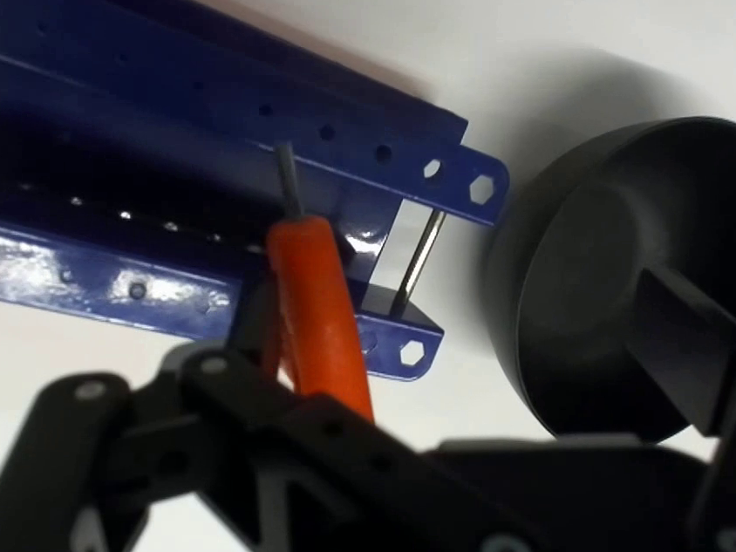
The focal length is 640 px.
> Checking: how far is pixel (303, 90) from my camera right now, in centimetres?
About 23.2 cm
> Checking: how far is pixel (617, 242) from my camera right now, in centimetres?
About 39.1 cm
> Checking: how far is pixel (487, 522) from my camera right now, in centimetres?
About 7.1 cm
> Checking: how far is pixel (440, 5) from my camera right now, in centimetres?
About 30.9 cm
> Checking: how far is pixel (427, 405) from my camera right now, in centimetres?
About 39.1 cm
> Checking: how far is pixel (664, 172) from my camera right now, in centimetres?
About 36.7 cm
